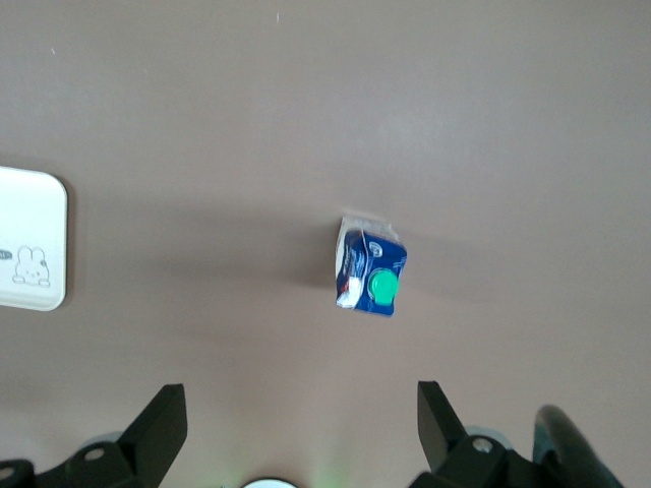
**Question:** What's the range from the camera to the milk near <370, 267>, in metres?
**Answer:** About 0.423 m.

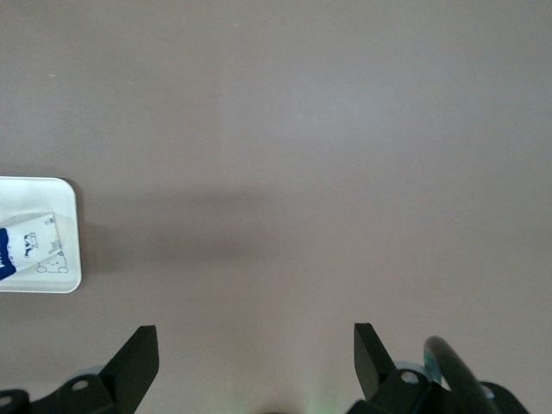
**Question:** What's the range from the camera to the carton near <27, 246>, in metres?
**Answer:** About 0.532 m.

